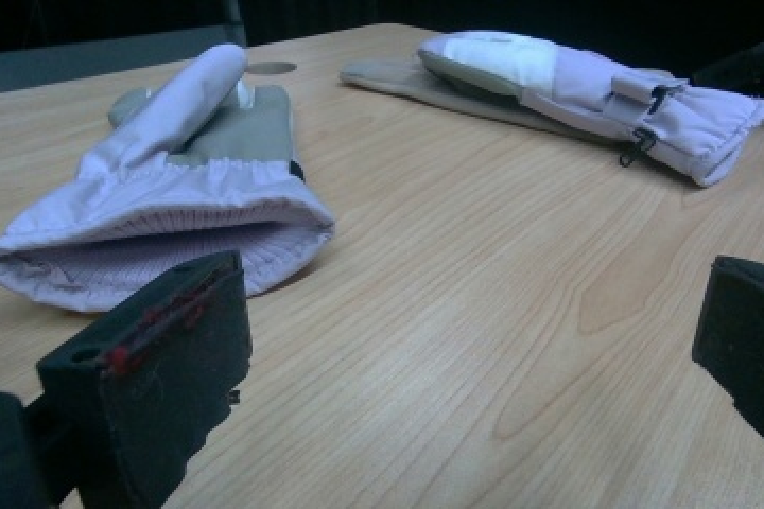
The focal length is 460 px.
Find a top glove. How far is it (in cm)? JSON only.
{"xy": [185, 189], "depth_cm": 17.5}
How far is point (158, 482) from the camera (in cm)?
6.4
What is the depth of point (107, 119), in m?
0.33
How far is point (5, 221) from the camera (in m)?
0.22
